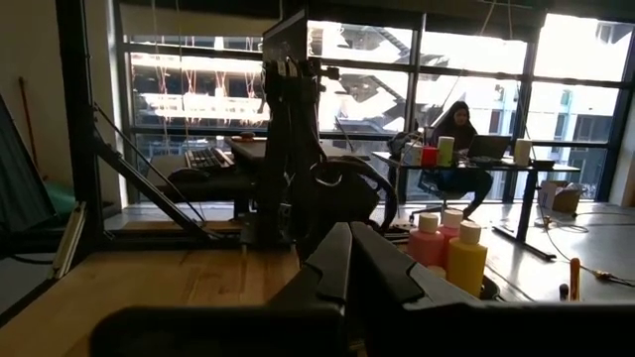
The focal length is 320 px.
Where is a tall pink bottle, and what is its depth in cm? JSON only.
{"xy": [427, 237], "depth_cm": 45.6}
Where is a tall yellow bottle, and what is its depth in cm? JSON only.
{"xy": [466, 252], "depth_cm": 42.3}
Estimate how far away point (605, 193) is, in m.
4.410
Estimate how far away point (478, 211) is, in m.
3.754
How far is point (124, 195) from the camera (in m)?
3.323
